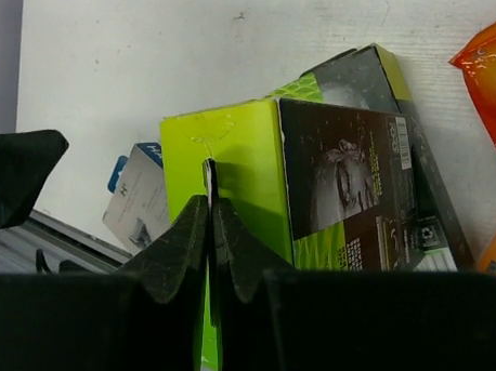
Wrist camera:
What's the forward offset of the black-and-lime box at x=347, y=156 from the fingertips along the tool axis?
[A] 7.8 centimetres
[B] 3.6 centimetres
B
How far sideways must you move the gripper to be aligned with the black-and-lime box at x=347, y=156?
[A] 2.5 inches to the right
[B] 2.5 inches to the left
A
